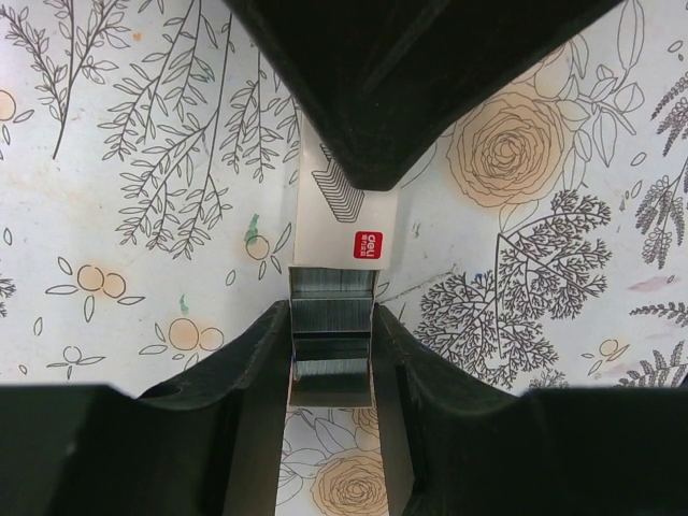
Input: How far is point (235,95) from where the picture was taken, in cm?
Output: 12.8 cm
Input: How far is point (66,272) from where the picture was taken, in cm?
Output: 14.2 cm
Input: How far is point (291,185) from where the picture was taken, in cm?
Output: 13.8 cm
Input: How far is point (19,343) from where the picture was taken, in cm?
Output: 14.9 cm
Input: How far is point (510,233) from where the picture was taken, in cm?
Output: 14.7 cm
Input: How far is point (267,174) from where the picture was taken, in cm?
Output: 13.6 cm
